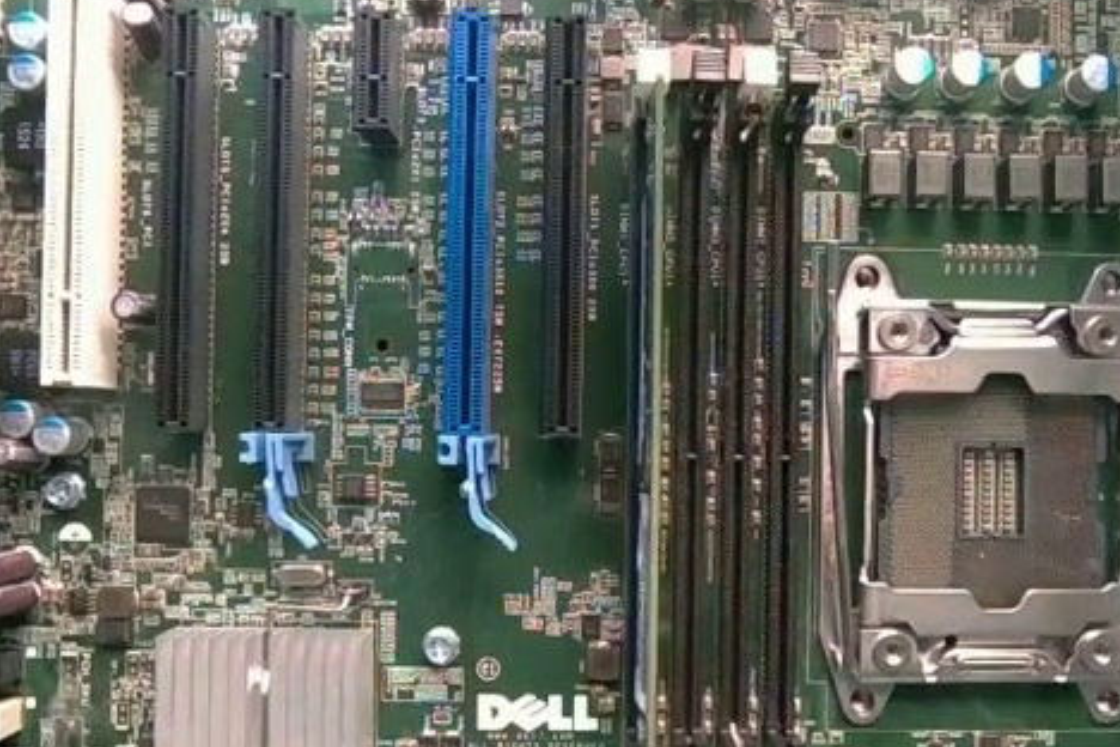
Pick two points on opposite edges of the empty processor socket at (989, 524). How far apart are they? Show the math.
Actual span ≈ 8.2 cm
Edges: (989, 307), (989, 681)
Apparent span = 681 - 307 = 374 px
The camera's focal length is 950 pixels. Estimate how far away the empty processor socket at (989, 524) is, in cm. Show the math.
Depth = focal length × actual span / apparent span = 950 × 8.2 / 374 = 20.8 cm
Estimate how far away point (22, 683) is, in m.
0.205
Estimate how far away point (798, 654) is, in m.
0.209
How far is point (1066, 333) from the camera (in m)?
0.208
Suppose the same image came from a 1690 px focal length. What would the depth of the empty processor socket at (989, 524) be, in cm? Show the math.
Depth = focal length × actual span / apparent span = 1690 × 8.2 / 374 = 37.1 cm
